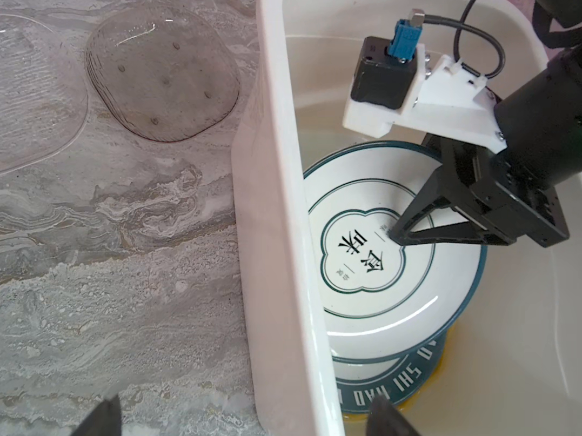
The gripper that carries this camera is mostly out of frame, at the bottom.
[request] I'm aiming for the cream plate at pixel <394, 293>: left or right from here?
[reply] right
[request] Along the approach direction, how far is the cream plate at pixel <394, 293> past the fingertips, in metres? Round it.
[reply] 0.18m
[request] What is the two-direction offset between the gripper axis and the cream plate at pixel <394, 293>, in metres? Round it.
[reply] 0.13m right; 0.11m down
